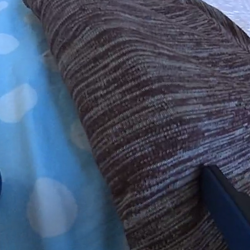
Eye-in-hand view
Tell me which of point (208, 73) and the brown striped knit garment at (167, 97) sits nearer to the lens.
The brown striped knit garment at (167, 97) is nearer the lens.
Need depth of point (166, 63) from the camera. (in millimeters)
Its depth is about 128 mm.
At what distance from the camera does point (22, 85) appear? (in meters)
Approximately 0.150 m.
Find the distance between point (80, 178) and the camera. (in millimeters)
It's 121 mm away.
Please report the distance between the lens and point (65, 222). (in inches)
I'd estimate 4.1 in.
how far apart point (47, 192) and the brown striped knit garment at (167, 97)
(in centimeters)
Roughly 7.4 cm.
